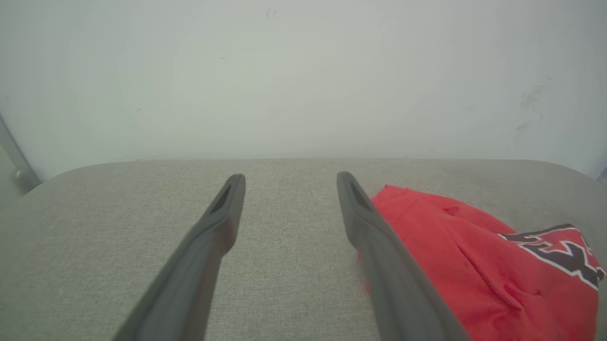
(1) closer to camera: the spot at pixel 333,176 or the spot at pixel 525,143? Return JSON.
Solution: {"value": "spot at pixel 333,176"}
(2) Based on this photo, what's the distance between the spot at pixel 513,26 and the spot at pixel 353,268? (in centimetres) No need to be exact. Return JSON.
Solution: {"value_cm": 69}
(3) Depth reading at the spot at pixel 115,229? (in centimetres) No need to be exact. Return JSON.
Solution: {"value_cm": 27}
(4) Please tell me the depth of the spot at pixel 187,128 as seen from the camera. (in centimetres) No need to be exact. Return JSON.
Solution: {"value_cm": 57}
